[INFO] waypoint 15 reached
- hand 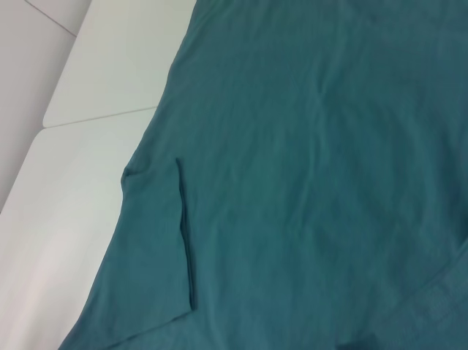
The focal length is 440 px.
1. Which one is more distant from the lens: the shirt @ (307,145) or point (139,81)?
Point (139,81)
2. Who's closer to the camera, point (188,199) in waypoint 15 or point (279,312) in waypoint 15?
Point (279,312) in waypoint 15
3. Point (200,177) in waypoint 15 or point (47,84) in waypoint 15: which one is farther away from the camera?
Point (47,84) in waypoint 15
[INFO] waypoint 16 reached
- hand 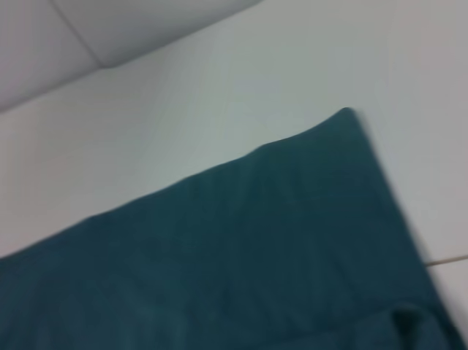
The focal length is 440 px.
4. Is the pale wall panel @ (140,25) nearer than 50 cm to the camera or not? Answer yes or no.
No
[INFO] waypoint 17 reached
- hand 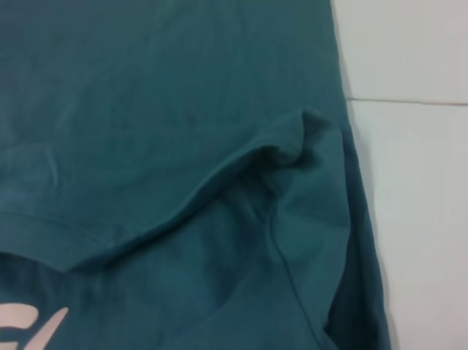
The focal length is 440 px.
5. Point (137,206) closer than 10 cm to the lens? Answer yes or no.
No
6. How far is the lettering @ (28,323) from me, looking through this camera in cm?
About 25.4 cm
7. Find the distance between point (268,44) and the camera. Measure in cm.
About 37.5 cm
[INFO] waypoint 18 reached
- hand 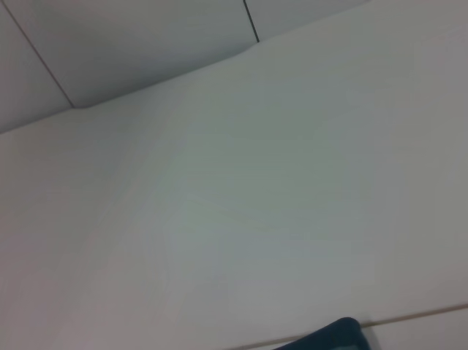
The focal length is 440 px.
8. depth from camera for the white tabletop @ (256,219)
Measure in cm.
About 45.0 cm
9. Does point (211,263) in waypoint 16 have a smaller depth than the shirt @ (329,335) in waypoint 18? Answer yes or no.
No
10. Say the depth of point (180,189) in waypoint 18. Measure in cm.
About 54.3 cm
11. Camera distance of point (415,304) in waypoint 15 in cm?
About 29.5 cm
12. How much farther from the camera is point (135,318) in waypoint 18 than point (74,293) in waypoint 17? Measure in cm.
14.4 cm
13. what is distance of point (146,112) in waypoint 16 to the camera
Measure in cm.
About 70.0 cm
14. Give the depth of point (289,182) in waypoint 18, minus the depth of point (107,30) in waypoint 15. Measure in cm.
-34.3 cm
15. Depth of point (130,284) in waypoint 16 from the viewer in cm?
About 45.6 cm
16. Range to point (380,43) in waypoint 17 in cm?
About 35.7 cm
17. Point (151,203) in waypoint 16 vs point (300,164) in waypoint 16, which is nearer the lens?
Point (300,164) in waypoint 16
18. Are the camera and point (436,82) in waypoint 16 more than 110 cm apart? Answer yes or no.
No
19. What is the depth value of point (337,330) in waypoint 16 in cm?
About 32.7 cm
